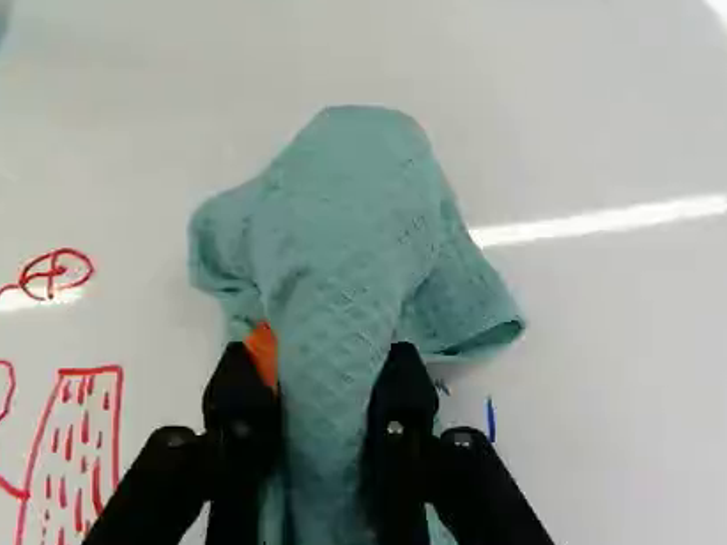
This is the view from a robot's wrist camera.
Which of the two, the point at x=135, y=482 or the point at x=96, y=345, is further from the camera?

the point at x=96, y=345

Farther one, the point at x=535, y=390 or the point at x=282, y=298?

It's the point at x=535, y=390.

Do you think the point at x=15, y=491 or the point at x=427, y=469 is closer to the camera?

the point at x=427, y=469

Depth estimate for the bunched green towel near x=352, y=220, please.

I'd estimate 13.2 cm.

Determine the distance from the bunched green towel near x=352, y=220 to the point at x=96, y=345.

15.2 cm

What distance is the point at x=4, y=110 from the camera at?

Estimated at 23.9 cm.

